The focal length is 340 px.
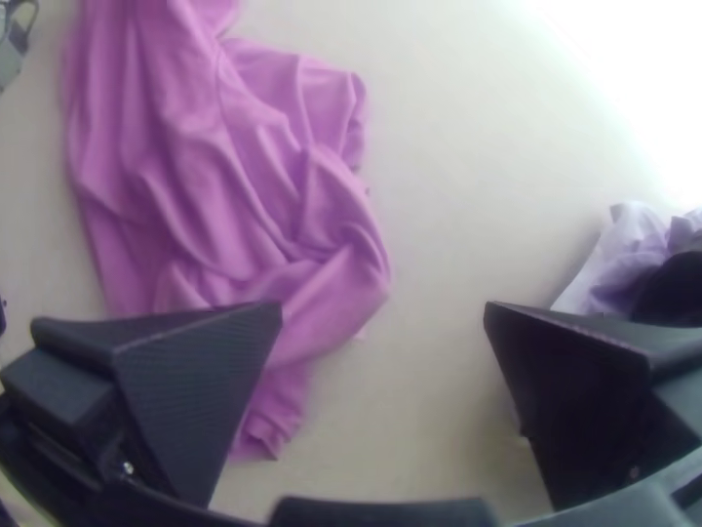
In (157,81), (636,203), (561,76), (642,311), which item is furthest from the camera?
(561,76)

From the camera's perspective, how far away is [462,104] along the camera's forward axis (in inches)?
9.20

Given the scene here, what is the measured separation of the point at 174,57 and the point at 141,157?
0.222ft

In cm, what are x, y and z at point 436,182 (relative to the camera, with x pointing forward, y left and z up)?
(22.3, -5.9, 5.6)

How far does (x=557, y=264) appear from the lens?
22.1 cm

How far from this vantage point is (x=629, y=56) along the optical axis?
268 mm

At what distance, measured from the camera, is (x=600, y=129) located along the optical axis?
0.243 metres

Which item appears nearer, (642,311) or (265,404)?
(642,311)

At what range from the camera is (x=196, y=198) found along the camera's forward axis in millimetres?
161

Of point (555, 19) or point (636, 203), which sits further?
point (555, 19)

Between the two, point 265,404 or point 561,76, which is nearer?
point 265,404

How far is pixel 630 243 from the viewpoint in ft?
0.593

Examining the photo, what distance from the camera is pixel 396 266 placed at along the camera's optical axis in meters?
0.214

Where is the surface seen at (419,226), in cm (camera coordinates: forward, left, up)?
(21.8, -4.5, 2.4)

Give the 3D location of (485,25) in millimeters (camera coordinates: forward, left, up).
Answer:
(250, -129, 233)

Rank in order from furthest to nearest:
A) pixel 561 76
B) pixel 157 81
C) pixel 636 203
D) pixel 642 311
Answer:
pixel 561 76 > pixel 636 203 > pixel 157 81 > pixel 642 311

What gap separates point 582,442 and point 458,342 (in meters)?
0.159

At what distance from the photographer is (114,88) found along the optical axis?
0.551 ft

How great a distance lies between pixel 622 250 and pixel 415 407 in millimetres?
183

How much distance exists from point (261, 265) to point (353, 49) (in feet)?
0.634

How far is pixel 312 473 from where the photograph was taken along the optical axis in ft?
0.632

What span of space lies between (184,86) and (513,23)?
0.321 m

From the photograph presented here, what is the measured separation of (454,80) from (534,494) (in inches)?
13.96
